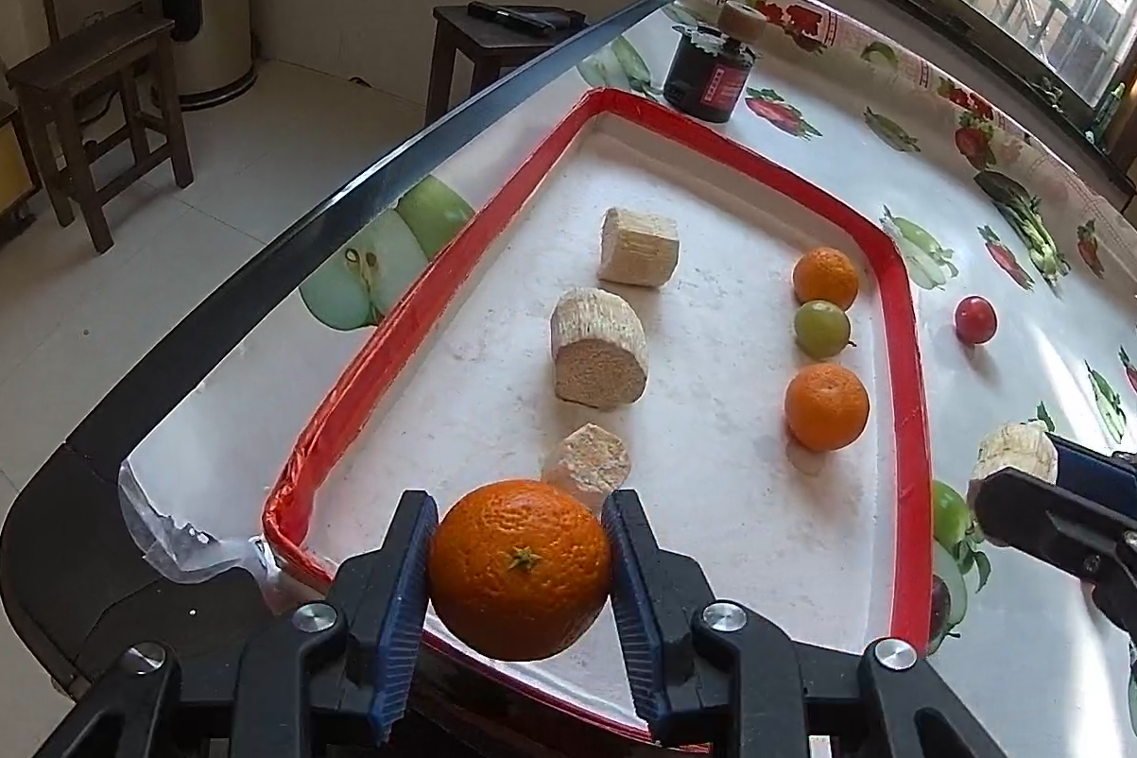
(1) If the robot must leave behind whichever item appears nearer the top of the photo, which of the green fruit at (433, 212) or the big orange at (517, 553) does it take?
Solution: the big orange
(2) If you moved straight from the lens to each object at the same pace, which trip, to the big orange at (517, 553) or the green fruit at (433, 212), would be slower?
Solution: the green fruit
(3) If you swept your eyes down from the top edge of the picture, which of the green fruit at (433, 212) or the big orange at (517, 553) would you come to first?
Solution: the green fruit
